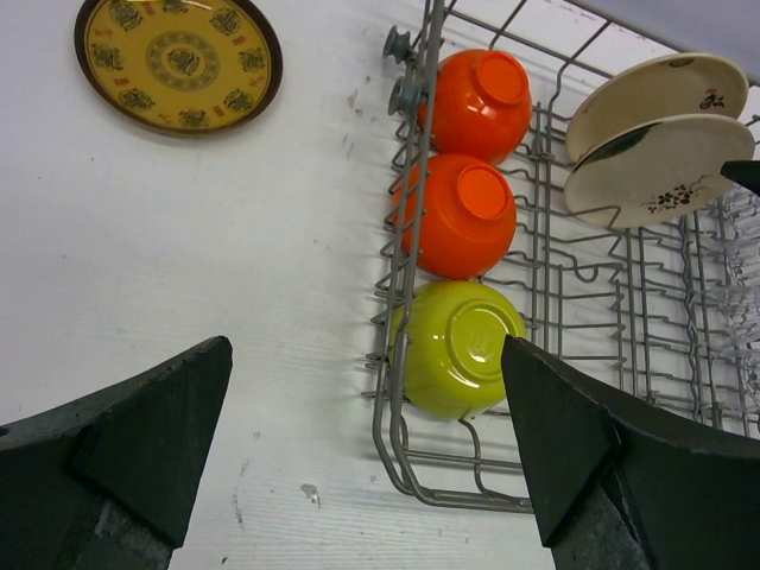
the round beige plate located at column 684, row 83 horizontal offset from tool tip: 0.27 metres right
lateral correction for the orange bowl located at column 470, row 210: 0.07 metres right
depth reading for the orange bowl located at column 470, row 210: 0.35 metres
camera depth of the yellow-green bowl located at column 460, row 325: 0.33 metres
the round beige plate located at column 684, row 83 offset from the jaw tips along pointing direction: 0.32 metres
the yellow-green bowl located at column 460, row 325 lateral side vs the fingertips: right
